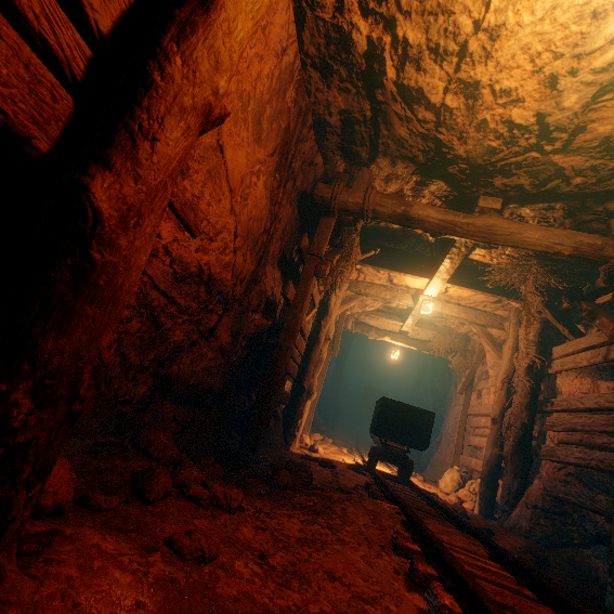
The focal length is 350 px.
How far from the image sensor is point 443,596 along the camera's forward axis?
1.70 m

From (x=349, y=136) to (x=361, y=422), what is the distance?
13202 millimetres

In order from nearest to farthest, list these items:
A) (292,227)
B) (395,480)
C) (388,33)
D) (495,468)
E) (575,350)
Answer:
(388,33)
(292,227)
(575,350)
(395,480)
(495,468)

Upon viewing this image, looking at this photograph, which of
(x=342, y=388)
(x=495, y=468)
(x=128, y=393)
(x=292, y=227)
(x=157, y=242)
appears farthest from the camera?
(x=342, y=388)

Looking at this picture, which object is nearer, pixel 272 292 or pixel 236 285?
pixel 236 285

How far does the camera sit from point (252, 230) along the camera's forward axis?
388cm

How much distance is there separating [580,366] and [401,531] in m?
4.75

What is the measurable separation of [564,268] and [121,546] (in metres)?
7.31

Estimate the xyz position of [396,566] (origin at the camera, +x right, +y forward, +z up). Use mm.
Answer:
(584, 2301, -1712)

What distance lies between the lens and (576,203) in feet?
16.0

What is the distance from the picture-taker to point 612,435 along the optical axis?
17.0ft

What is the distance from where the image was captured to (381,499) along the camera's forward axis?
3954 millimetres

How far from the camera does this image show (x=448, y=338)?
33.7 ft

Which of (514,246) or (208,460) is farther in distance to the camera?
(514,246)

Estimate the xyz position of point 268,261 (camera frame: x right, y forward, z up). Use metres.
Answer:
(-0.56, 4.83, 0.64)

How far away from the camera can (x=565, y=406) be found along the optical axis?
5.79 m

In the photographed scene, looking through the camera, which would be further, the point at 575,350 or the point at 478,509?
the point at 478,509

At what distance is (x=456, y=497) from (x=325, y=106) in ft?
27.9

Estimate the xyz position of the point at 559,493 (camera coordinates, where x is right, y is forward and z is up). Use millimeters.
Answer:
(3744, 5339, -2780)

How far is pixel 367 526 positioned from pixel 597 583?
4.15 m

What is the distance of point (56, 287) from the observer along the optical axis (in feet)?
3.42

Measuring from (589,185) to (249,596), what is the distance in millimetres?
5360

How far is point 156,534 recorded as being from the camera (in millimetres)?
1628
